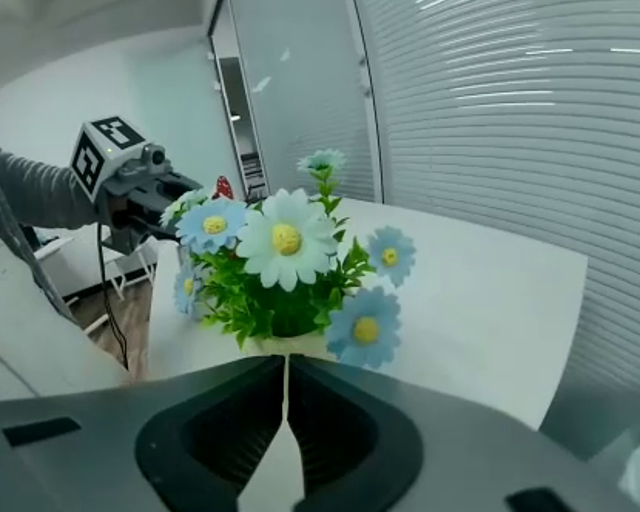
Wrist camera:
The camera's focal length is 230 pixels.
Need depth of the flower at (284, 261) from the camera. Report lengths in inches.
3.3 in, roughly.

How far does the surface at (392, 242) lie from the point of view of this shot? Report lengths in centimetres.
Close to 14.3 cm.

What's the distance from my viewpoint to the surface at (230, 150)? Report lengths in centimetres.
Its depth is about 226.7 cm.

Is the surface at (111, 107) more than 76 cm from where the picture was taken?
yes

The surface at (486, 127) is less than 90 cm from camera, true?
yes

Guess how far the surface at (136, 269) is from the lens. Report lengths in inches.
It's roughly 80.5 in from the lens.

